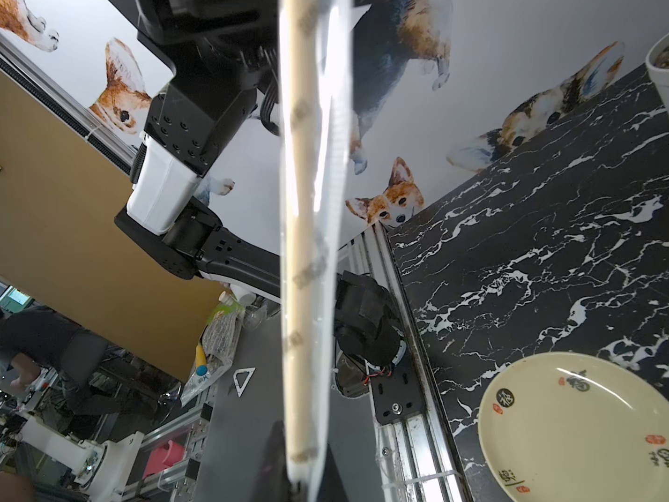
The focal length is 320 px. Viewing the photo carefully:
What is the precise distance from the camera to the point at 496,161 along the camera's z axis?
2.004ft

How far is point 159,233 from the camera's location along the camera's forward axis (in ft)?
1.123

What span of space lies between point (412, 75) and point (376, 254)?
0.310 meters

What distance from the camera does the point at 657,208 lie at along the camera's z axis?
0.399m

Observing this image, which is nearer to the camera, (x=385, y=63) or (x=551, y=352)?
(x=551, y=352)

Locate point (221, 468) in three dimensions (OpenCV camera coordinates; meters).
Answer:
(-0.218, 0.389, 0.574)

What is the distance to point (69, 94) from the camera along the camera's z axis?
0.522 metres

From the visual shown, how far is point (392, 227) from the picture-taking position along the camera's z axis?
28.06 inches

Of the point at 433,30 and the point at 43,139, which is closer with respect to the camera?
the point at 433,30

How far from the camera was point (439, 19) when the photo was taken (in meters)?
0.519

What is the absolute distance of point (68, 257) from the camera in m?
0.869

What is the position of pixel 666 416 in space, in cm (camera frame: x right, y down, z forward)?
(26.7, 12.5, 28.3)

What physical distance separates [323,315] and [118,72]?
654mm

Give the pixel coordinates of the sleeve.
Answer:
(308, 216)

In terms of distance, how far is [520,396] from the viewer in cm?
35.7

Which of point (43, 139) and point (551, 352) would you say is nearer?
point (551, 352)

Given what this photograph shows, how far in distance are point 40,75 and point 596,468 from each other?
2.897 ft

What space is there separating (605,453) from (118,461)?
0.927 m
